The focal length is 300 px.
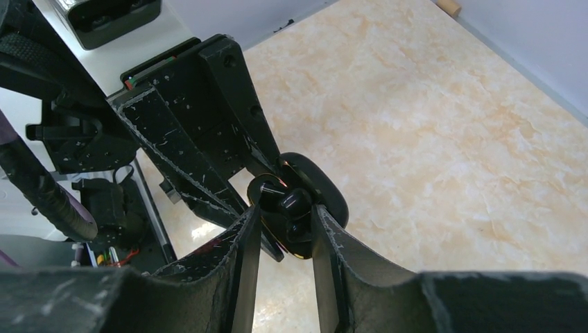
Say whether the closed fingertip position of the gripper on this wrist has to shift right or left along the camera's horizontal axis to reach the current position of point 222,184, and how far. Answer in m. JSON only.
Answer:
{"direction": "left", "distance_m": 0.037}

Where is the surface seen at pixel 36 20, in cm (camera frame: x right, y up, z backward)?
(-14.6, 8.4, -16.8)

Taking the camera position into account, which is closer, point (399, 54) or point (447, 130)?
point (447, 130)

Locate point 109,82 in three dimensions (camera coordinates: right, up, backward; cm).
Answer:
(-9.8, 4.5, -15.7)

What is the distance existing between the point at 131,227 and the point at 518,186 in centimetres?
62.4

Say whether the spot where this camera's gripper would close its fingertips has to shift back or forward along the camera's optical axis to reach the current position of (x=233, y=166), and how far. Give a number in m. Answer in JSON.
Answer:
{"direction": "forward", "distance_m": 0.072}

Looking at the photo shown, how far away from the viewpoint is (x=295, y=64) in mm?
625

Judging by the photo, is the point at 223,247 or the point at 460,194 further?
the point at 460,194

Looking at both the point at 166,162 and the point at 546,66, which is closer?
the point at 166,162

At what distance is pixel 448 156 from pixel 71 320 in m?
0.561

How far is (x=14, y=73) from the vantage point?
0.184 metres

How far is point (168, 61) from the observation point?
15.9 cm

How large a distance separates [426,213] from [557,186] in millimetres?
211

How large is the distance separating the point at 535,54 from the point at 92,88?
0.697 meters

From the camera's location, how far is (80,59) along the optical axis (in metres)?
0.146

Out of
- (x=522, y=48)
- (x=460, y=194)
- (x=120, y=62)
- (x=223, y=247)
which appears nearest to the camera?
(x=223, y=247)

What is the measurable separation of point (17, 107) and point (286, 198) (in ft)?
0.761

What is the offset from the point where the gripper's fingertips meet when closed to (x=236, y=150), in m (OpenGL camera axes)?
(-0.037, 0.033, -0.066)

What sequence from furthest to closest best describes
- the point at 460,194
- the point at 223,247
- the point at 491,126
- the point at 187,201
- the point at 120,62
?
the point at 491,126 → the point at 460,194 → the point at 187,201 → the point at 120,62 → the point at 223,247

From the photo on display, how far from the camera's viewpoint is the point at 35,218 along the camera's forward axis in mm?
343

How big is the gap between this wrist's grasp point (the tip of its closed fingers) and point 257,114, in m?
0.066

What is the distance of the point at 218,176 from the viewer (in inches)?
6.72

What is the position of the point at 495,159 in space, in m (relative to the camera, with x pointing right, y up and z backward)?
(0.338, 0.016, -0.499)

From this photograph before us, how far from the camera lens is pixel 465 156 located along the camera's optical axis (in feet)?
1.664

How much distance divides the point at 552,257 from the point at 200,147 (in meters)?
0.521

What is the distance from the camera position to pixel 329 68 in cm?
61.1

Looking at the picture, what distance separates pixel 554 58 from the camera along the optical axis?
1.722 ft
